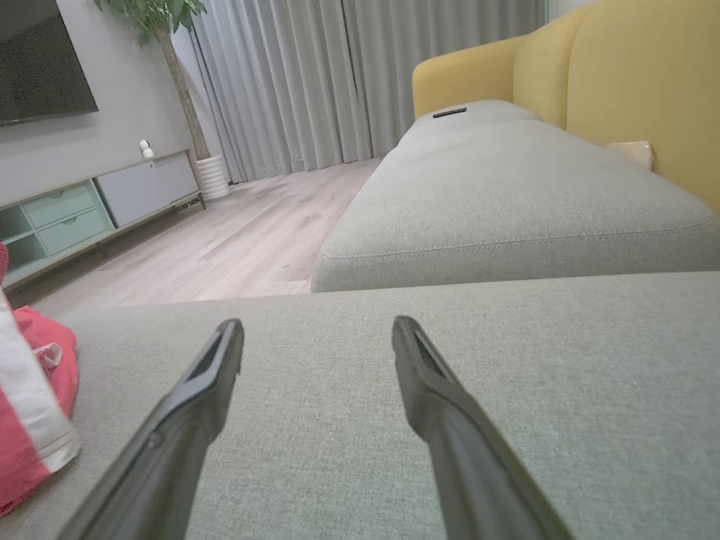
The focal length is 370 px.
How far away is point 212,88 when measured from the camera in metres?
3.724

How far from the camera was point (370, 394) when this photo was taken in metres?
0.219

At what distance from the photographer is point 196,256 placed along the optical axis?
1.864m

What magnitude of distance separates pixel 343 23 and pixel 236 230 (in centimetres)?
225.0

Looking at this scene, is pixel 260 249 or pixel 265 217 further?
pixel 265 217

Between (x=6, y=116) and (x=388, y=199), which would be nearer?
(x=388, y=199)

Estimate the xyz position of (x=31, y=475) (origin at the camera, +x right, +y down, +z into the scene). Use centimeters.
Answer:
(-19.3, 12.0, 18.2)

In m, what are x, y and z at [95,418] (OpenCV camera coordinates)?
(-0.190, 0.106, 0.236)

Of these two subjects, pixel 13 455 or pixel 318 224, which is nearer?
pixel 13 455

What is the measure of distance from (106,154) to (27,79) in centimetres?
66.1

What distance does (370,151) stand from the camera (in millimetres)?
3718

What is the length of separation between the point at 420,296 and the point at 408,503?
207mm

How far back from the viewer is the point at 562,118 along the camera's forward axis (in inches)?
55.82

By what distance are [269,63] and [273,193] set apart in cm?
136.8

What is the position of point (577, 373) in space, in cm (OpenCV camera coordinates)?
(11.9, 5.8, 21.4)

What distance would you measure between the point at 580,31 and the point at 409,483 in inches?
58.81

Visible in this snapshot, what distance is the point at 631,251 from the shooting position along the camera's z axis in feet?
1.604

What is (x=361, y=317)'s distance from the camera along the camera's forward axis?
316 millimetres

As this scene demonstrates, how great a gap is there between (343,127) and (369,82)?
0.434m

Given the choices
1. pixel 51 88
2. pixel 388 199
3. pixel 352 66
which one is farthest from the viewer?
pixel 352 66

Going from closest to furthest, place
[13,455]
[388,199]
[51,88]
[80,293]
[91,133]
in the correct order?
[13,455] → [388,199] → [80,293] → [51,88] → [91,133]

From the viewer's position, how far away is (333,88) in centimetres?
352.5

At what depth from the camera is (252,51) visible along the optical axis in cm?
352.4
